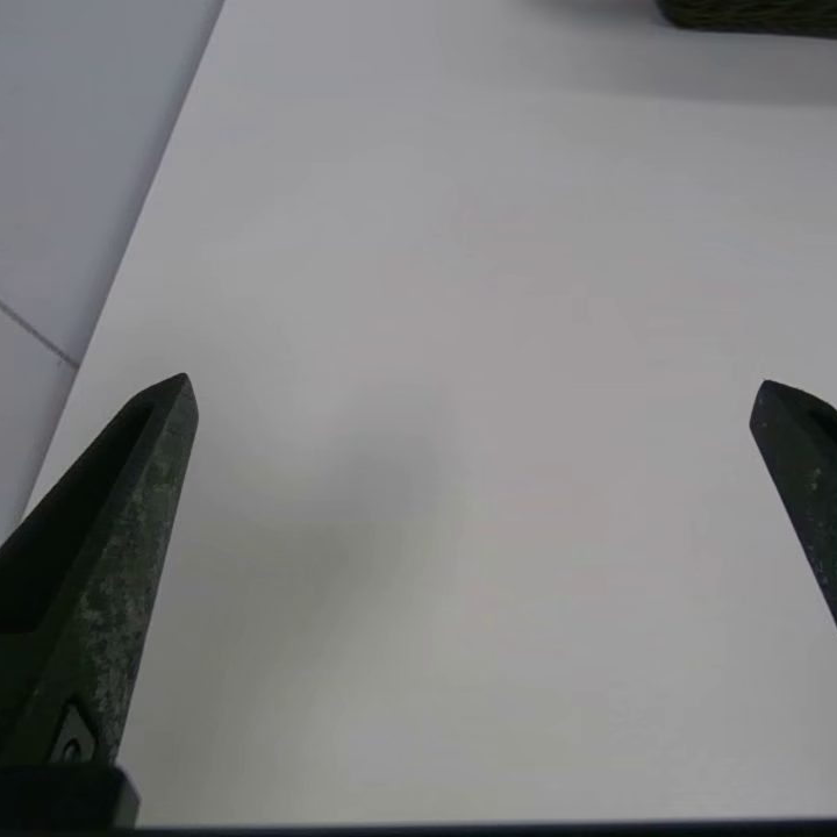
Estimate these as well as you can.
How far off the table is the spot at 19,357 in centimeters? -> 2.8 cm
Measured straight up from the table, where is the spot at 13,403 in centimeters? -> 2.0 cm
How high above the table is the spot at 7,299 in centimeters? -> 4.9 cm
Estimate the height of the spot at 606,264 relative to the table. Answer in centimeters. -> 0.0 cm
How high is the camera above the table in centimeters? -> 30.9 cm
